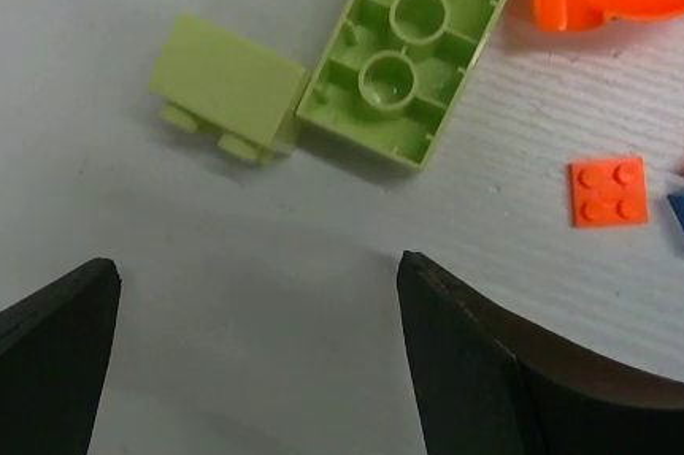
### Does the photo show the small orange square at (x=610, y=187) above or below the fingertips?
above

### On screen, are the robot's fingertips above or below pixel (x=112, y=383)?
above

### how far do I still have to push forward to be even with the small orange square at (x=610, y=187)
approximately 1.4 cm

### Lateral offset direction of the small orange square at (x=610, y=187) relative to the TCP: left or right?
right

